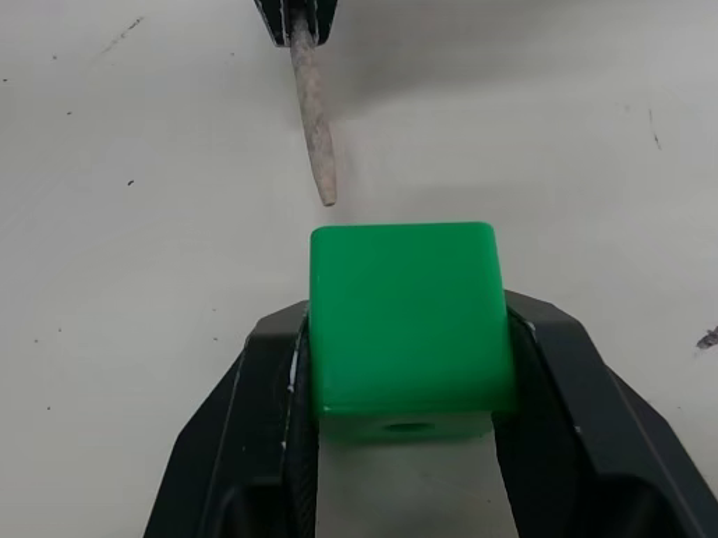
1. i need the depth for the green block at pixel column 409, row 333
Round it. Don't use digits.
Three inches
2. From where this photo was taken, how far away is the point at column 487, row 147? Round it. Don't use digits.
Five inches
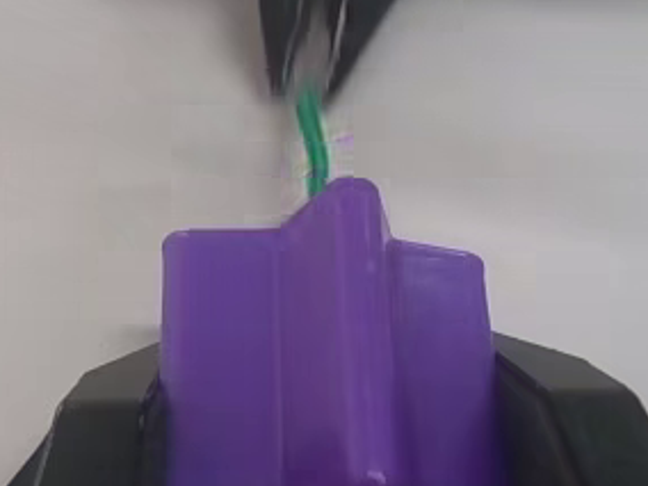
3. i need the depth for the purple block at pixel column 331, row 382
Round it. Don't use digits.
Three inches
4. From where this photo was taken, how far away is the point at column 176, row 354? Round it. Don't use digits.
Three inches
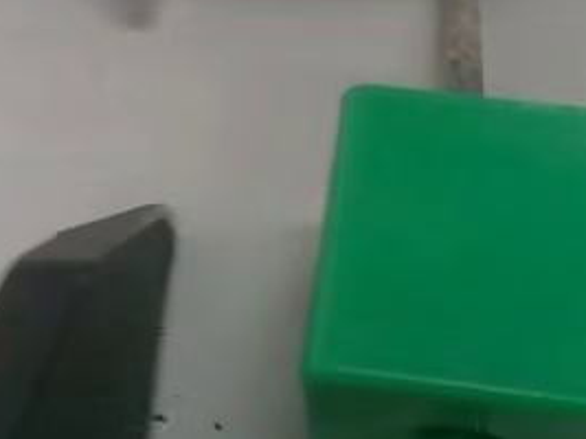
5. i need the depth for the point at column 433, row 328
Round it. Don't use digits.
Three inches
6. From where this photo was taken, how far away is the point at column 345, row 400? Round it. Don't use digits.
Three inches
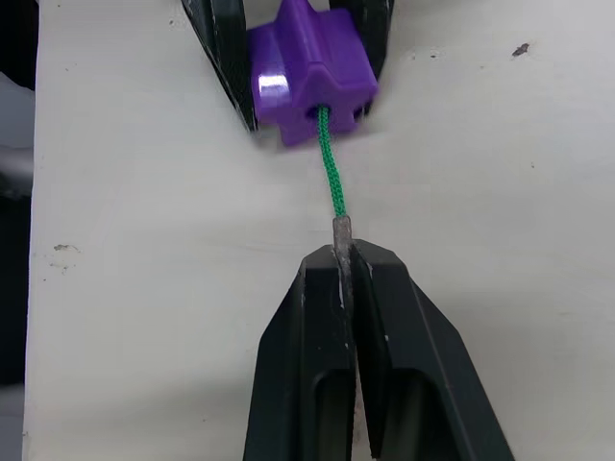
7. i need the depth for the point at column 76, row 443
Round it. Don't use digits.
Three inches
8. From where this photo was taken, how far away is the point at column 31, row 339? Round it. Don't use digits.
Four inches
